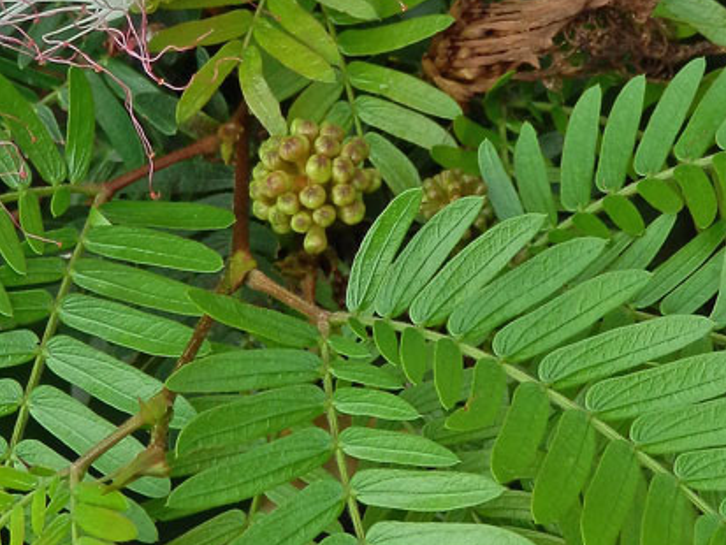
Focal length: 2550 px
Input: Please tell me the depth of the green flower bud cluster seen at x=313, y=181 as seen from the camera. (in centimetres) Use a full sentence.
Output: The camera sees the green flower bud cluster seen at x=313, y=181 at a depth of 28.9 cm.
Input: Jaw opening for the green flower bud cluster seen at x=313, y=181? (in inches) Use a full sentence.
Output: The green flower bud cluster seen at x=313, y=181 measures 0.6 in across.
